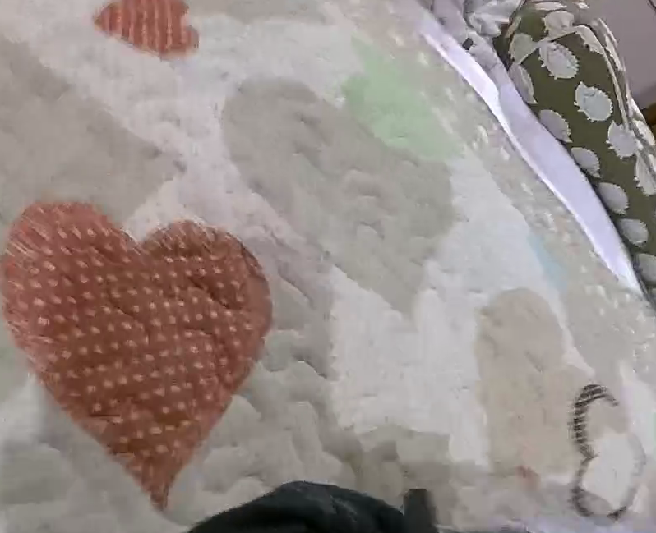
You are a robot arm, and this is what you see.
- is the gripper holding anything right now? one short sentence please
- no, it doesn't look like the gripper is holding anything.
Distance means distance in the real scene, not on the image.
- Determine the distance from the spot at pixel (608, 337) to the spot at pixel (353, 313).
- 28.5 centimeters.
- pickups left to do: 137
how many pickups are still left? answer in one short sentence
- there are 137 pickups left to do.
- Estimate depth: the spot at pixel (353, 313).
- 20.3 centimeters.
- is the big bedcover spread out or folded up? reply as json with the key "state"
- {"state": "spread out"}
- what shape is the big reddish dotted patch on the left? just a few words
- a heart shape
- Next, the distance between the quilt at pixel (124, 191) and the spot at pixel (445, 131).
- 20.8 centimeters.
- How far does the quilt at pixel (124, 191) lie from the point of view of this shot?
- 16.0 centimeters.
